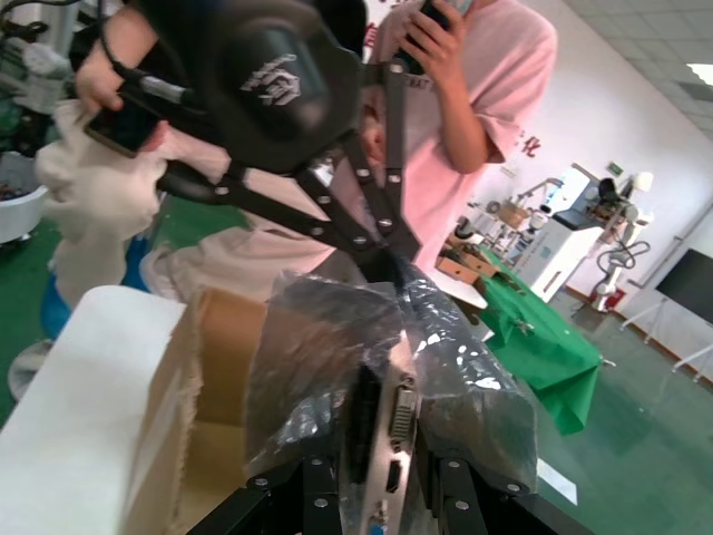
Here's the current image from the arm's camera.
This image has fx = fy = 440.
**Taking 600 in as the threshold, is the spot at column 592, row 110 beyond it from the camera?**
nope

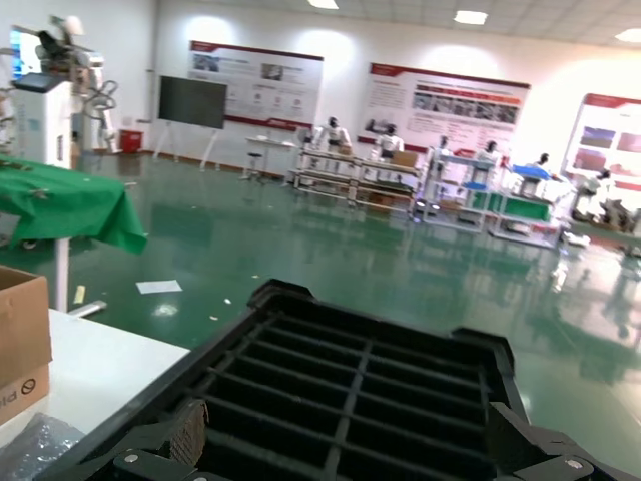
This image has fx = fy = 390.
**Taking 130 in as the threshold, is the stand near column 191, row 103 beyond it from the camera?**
yep

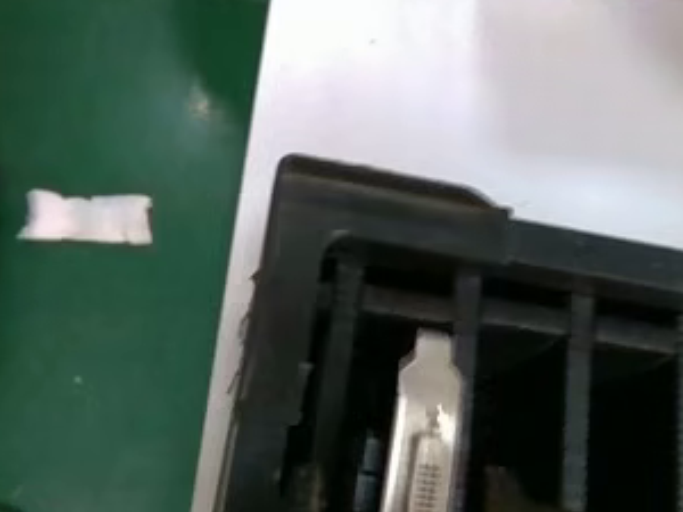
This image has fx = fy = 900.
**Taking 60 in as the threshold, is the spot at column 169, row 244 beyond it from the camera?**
nope

